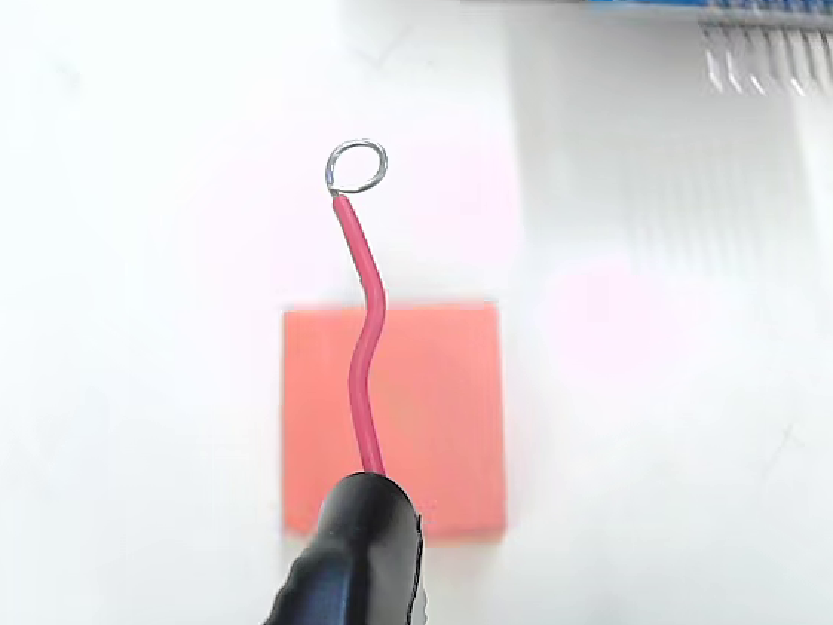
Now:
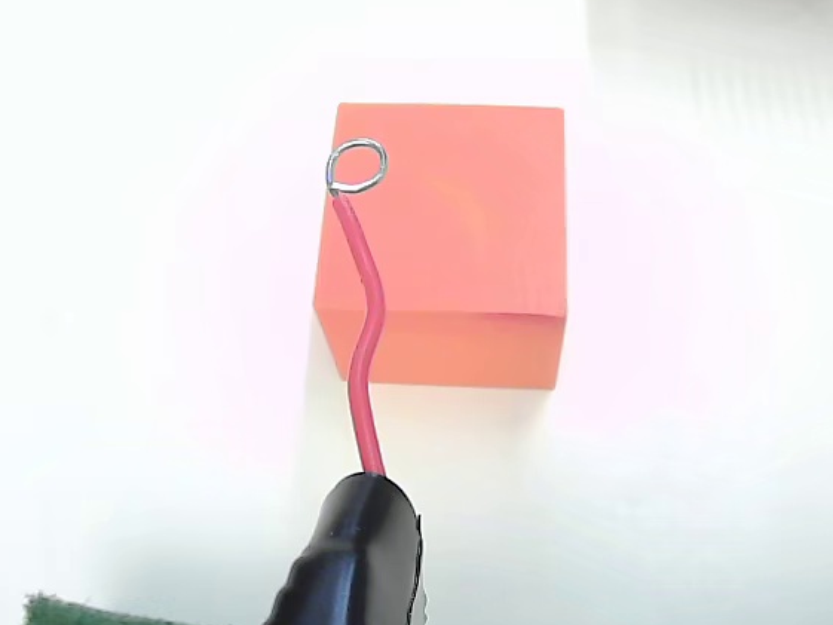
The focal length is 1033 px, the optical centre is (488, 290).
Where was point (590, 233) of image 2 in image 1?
[533, 371]
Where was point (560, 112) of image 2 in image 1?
[495, 308]
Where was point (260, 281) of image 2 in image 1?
[229, 434]
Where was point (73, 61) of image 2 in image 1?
[20, 195]
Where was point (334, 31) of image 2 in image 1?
[272, 157]
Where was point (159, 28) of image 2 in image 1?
[99, 157]
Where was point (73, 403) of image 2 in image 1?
[76, 556]
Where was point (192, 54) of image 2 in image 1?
[135, 187]
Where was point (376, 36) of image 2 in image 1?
[313, 160]
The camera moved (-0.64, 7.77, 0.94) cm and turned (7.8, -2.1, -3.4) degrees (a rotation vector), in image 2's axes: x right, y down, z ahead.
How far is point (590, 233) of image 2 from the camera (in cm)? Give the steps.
Same point in image 1: (533, 371)
Lens distortion: small
With the camera's turn undone = (533, 371) rotated by (-7.8, 2.1, 3.4) degrees = (563, 519)
Parallax in y = 519 − 233 = 286 px
Pixels from centre = 519 − 290 = 229 px
Depth = (focal length × move down − pixels from centre × move ahead) / parallax = (1033 × 7.77 − 229 × 0.94) / 286 = (8026.41 − 215.26) / 286 = 7811.15 / 286 = 27.3 cm
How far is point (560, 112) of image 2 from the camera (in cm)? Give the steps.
Same point in image 1: (495, 308)
Lens distortion: small
With the camera's turn undone = (495, 308) rotated by (-7.8, 2.1, 3.4) degrees = (528, 451)
Parallax in y = 451 − 112 = 339 px
Pixels from centre = 451 − 290 = 161 px
Depth = (focal length × move down − pixels from centre × move ahead) / parallax = (1033 × 7.77 − 161 × 0.94) / 339 = (8026.41 − 151.34) / 339 = 7875.07 / 339 = 23.2 cm
